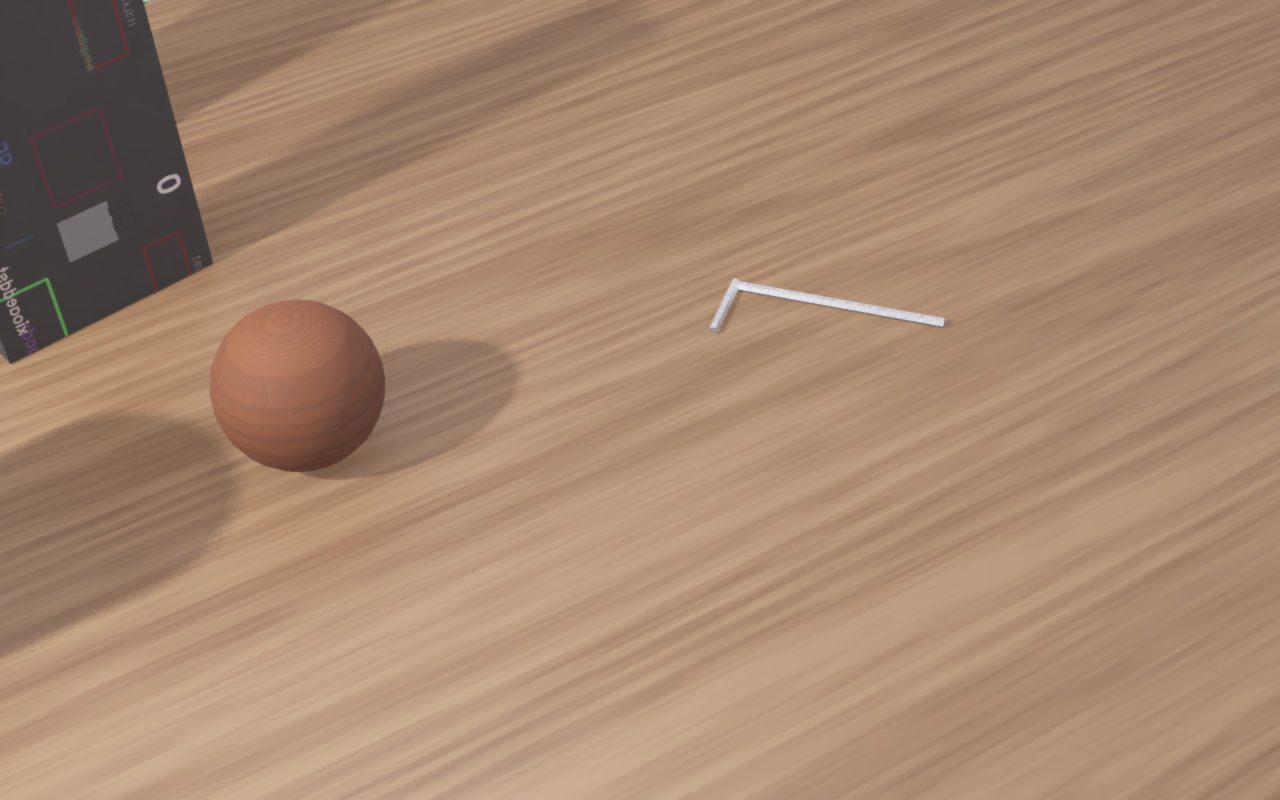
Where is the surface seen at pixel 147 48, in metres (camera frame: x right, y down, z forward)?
(-0.171, -0.122, 0.576)

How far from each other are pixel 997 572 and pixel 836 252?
0.551 ft

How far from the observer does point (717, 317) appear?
603 millimetres

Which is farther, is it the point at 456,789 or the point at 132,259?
the point at 132,259

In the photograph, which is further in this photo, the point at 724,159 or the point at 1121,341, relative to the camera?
the point at 724,159

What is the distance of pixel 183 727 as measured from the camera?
0.48m

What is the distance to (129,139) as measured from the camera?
0.59 metres

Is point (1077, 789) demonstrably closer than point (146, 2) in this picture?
Yes

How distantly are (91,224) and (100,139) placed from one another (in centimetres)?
3.3

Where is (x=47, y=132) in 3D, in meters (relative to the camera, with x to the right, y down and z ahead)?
(-0.203, -0.092, 0.566)

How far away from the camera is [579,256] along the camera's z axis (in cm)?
63.8

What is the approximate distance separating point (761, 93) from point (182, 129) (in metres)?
0.25

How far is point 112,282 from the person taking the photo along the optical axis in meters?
0.61

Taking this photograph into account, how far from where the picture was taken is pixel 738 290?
61.8cm

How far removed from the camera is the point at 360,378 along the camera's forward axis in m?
0.53

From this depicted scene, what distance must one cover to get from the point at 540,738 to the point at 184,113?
0.38m

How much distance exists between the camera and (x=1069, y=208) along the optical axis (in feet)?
2.13

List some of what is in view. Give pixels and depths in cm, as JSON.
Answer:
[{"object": "ball", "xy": [297, 385], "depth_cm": 51.8}]
